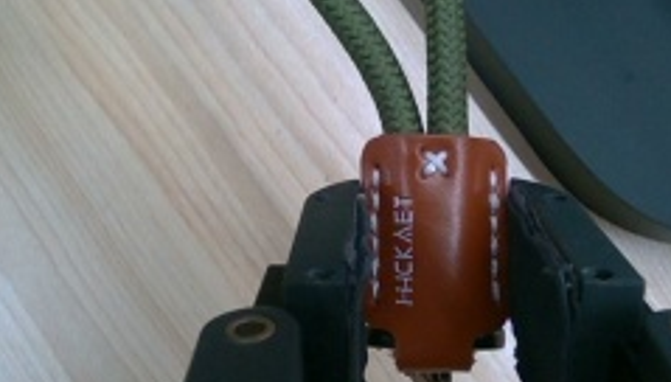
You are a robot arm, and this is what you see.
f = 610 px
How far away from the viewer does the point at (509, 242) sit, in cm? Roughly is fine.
About 10 centimetres.
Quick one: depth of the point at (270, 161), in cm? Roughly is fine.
About 24 centimetres.
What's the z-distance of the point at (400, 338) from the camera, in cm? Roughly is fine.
About 10 centimetres.
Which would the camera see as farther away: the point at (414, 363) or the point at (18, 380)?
The point at (18, 380).
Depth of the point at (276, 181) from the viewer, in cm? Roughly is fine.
About 24 centimetres.
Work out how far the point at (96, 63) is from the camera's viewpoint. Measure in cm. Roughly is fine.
About 25 centimetres.
